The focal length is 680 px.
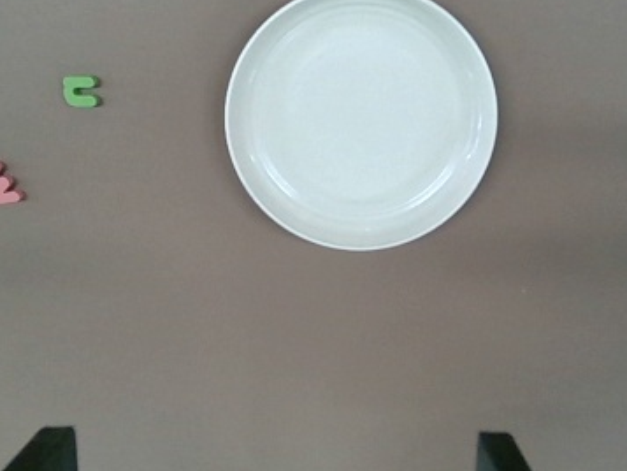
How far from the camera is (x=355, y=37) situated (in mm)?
489

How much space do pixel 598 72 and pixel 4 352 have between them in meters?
0.544

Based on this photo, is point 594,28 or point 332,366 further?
point 332,366

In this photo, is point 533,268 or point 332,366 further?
point 332,366

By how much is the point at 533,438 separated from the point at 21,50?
0.535 metres

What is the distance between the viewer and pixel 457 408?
603mm

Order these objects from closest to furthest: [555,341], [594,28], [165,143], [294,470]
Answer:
[594,28] < [165,143] < [555,341] < [294,470]

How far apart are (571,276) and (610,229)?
0.161 feet

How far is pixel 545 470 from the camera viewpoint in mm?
622

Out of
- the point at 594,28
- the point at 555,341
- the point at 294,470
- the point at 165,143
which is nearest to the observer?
the point at 594,28

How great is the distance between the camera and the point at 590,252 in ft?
1.784

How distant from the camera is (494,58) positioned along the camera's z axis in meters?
0.493

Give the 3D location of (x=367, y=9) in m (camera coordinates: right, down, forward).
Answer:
(0.039, -0.161, 0.477)

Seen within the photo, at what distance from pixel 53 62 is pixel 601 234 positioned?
448 mm

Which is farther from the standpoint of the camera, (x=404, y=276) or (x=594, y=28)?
(x=404, y=276)

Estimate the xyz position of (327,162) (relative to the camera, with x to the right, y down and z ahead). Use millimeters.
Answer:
(11, -57, 525)

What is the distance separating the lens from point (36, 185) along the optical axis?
1.802 ft

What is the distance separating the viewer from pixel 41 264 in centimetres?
57.4

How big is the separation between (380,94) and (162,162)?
17.9 centimetres

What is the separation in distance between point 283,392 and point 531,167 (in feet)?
0.936

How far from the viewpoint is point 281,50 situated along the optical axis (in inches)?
19.35

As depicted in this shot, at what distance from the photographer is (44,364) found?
0.610 metres

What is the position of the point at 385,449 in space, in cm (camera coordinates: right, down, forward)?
(6.5, 19.2, 62.3)
